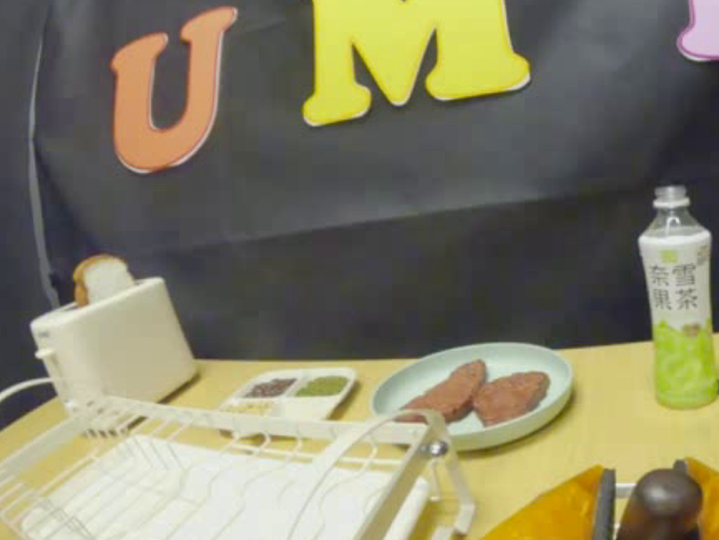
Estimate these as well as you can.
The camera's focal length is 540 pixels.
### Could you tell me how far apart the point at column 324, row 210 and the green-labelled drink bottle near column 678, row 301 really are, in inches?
22.4 in.

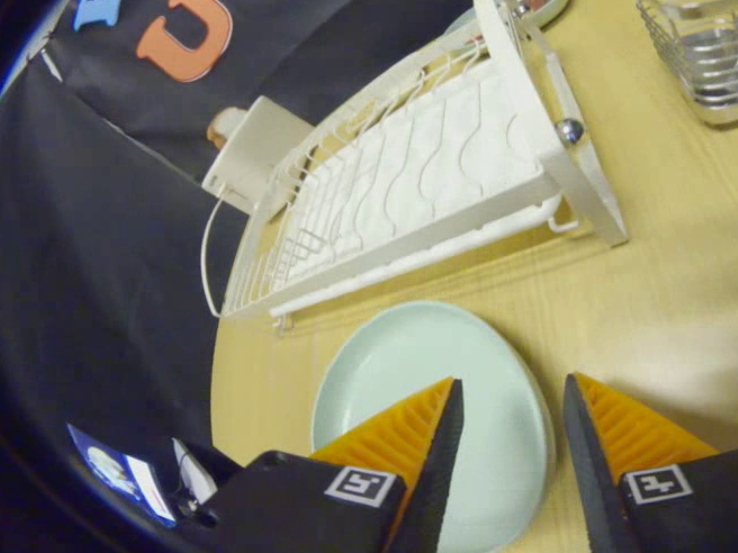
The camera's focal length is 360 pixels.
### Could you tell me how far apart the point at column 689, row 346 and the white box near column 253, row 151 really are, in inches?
25.5 in.

